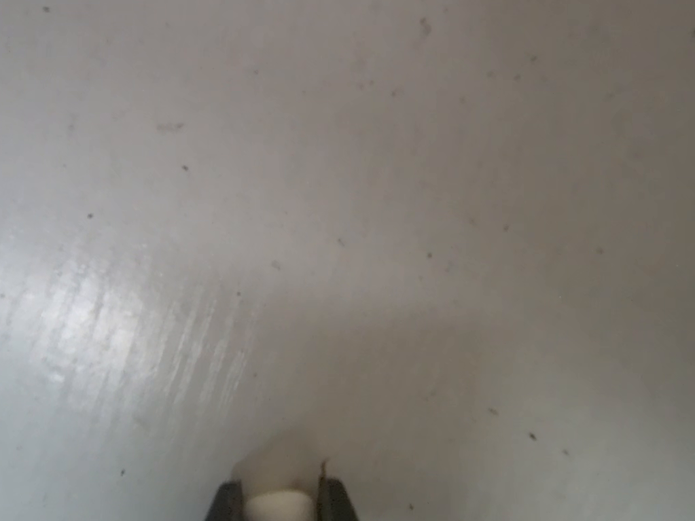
viewer distance to point (309,198) = 8.6 centimetres
point (62,141) z distance from camera = 7.5 centimetres
measured distance point (661,447) to point (62,141) = 13.5 centimetres
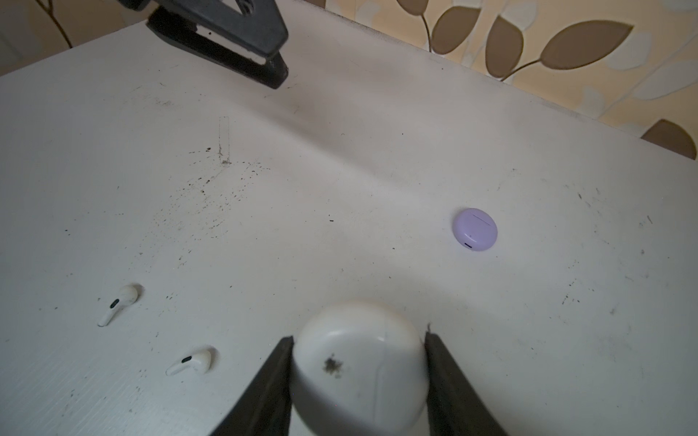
viewer distance to point (300,354) = 8.1 centimetres
point (320,185) z distance from camera = 30.7 centimetres
measured distance point (132,380) to point (320,43) = 53.0 centimetres
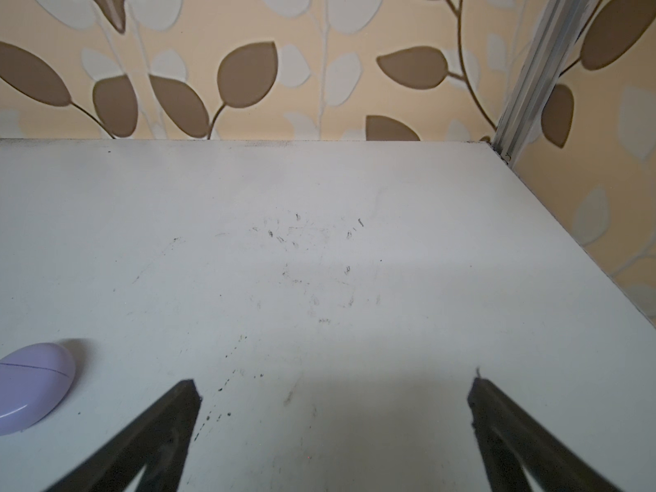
viewer distance to point (208,439) = 16.8 centimetres
point (406,128) z distance from camera = 46.8 centimetres
measured distance point (147,327) to point (406,128) = 44.7 centimetres
